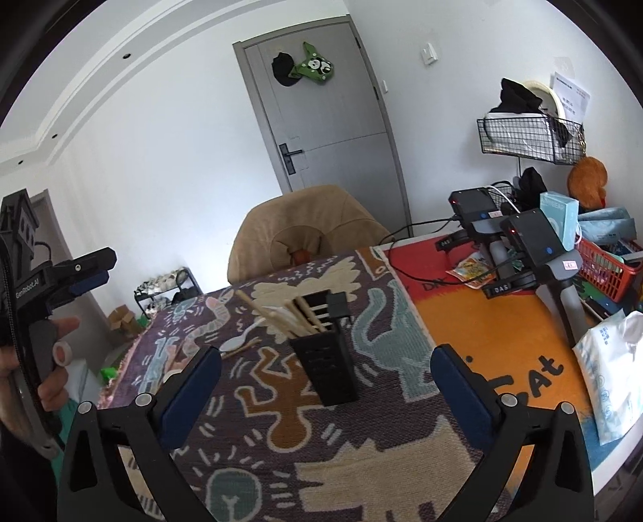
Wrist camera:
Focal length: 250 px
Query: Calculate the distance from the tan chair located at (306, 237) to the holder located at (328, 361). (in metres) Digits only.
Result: 0.596
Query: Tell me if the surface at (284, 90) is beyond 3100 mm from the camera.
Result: nope
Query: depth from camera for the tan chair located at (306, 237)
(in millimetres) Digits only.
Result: 792
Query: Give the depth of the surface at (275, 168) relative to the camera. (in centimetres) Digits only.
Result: 161.0
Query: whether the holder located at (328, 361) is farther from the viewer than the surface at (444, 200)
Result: nope
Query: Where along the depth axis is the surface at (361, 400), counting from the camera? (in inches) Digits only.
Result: 10.7
